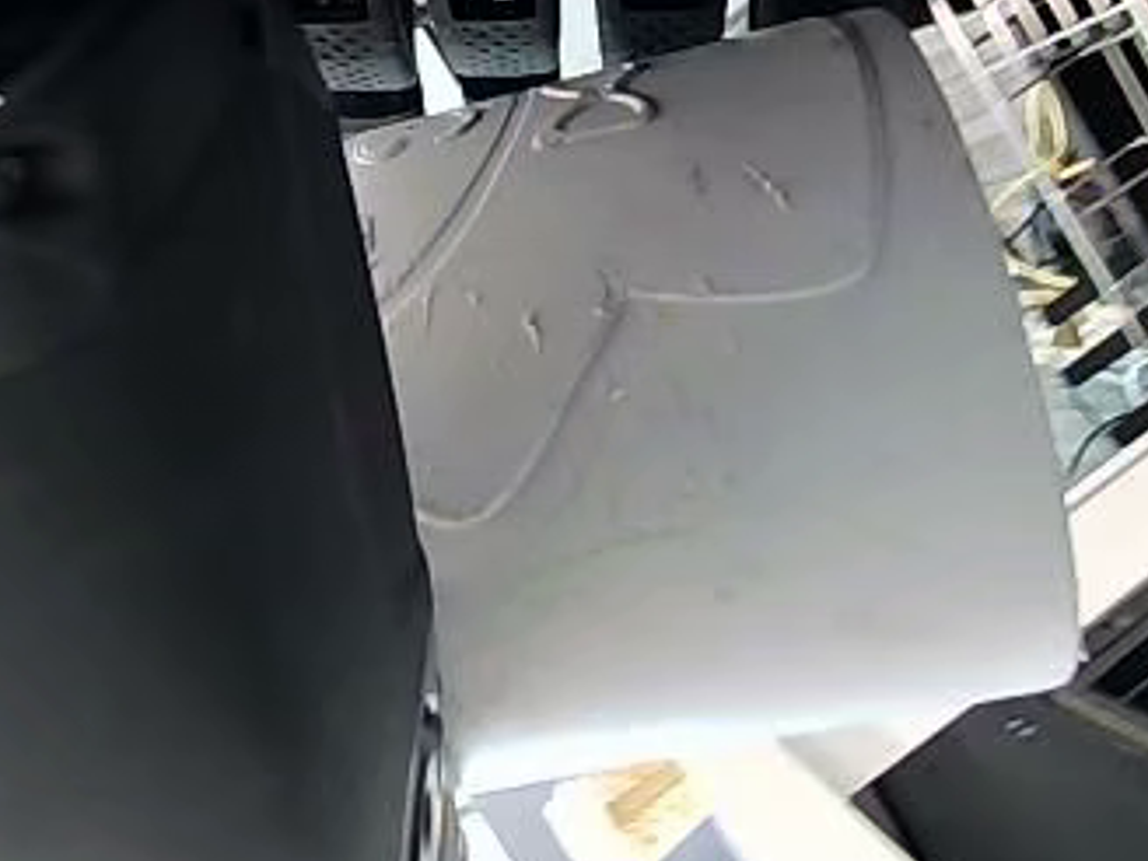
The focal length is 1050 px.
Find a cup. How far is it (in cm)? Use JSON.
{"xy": [740, 376], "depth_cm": 8.3}
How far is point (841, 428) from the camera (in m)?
0.08
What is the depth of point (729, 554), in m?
0.08
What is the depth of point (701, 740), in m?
0.09
